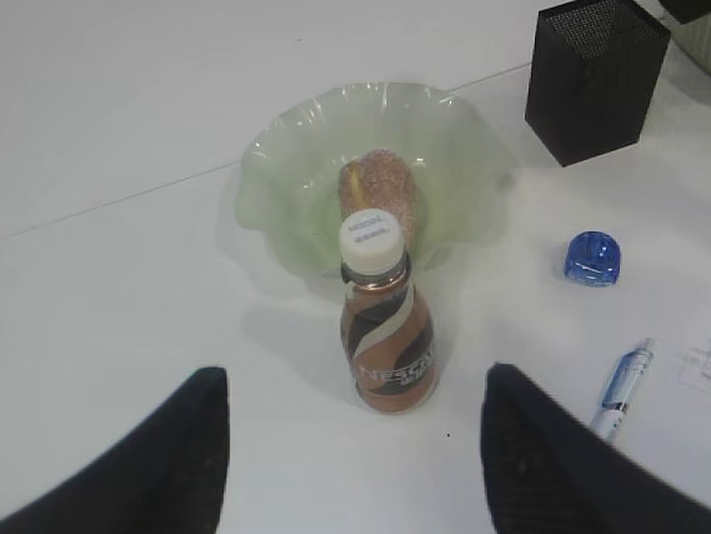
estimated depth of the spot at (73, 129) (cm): 65.0
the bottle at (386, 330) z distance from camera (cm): 33.9
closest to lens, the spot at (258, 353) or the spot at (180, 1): spot at (258, 353)
